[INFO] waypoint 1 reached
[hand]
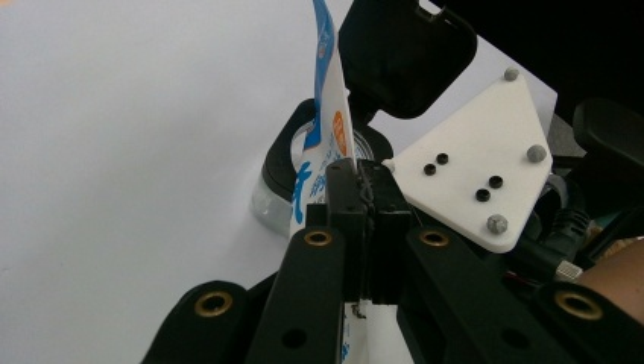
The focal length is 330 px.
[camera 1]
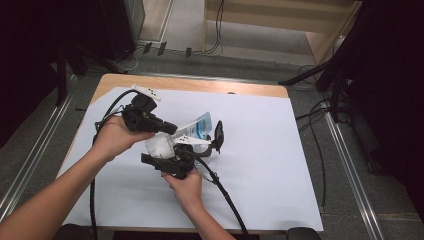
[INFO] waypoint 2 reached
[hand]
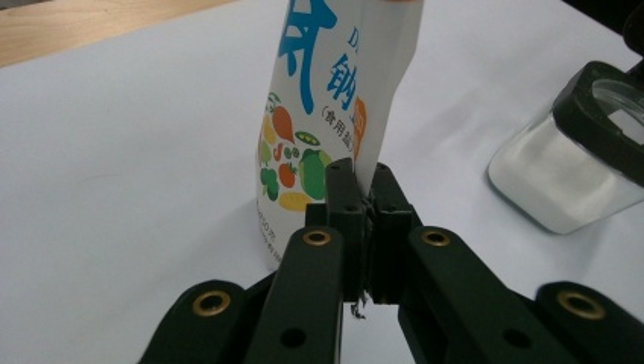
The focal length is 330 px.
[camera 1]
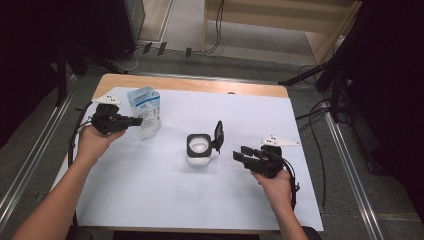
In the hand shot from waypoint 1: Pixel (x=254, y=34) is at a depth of 33.5 cm.
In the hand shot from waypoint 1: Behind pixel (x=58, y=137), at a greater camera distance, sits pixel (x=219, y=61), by 7.0 cm.
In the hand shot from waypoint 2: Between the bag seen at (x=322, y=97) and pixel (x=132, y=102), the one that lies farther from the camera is pixel (x=132, y=102).
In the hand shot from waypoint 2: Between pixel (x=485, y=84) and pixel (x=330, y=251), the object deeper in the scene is pixel (x=485, y=84).
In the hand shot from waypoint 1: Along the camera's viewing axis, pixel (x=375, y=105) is 22.3 cm out.
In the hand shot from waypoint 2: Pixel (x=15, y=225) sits 15.9 cm from the camera.
